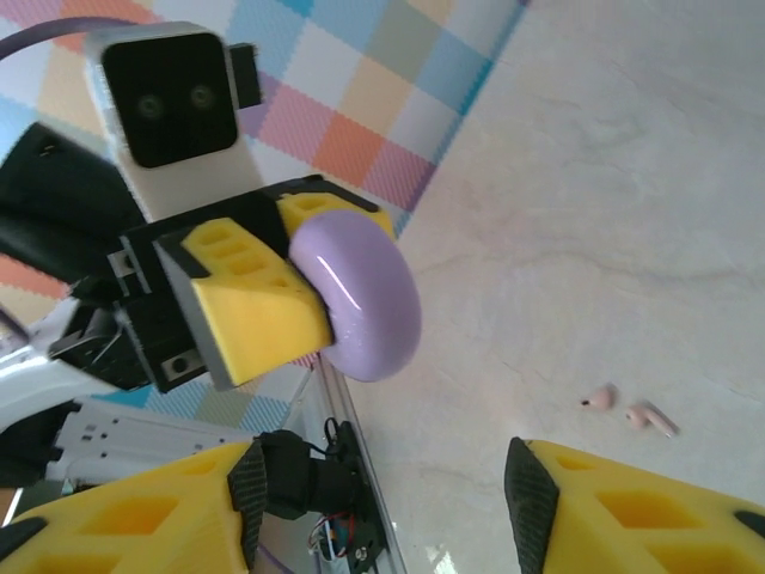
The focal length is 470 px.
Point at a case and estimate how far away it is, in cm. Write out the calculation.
Pixel: (359, 299)
Endpoints: (333, 210), (387, 377)
Size in the image = √((387 - 333)² + (377 - 210)²) = 176 px
True size ≈ 4.7 cm
Distance = focal length × true size / size in the image = 470 × 4.7 / 176 = 12.6 cm
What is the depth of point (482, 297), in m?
0.513
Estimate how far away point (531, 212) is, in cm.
49.0
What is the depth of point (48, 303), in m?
0.706
